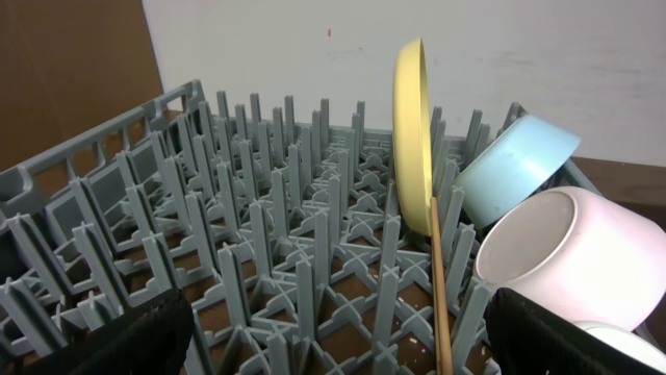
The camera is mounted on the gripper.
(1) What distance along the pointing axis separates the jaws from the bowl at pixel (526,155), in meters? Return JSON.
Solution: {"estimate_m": 0.184}
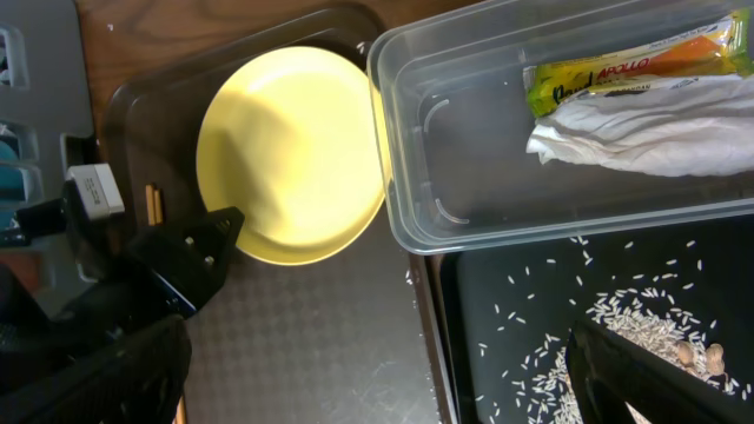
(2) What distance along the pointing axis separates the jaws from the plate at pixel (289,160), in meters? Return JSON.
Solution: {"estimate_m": 0.261}
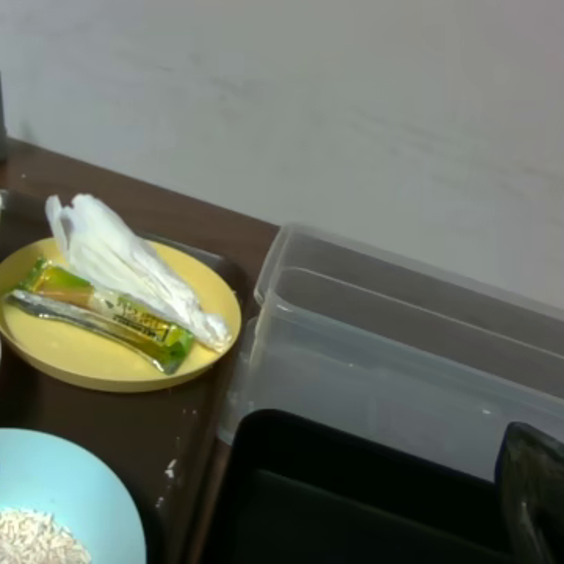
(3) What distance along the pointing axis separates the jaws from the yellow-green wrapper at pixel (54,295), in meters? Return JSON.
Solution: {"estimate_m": 0.257}
